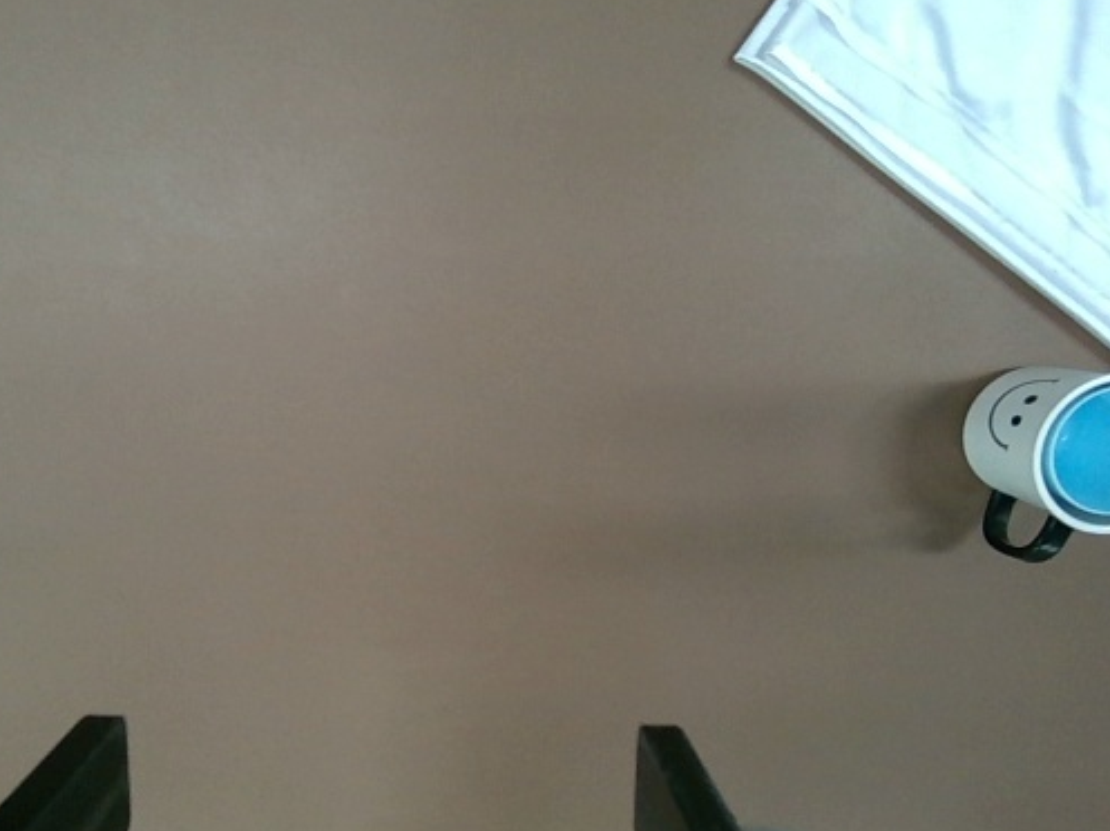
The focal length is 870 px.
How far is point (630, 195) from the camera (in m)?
0.565
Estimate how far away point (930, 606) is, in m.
0.606
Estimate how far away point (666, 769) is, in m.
0.132
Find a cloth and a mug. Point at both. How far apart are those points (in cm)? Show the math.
Cloth: pixel (959, 32), depth: about 54.1 cm
Mug: pixel (1053, 438), depth: about 49.9 cm
Offset in the image plane: about 25.8 cm
Depth offset = 54.1 - 49.9 = 4.2 cm
Straight-line distance = sqrt(offset in the image plane^2 + depth offset^2) = sqrt(25.8^2 + 4.2^2) = 26.1 cm
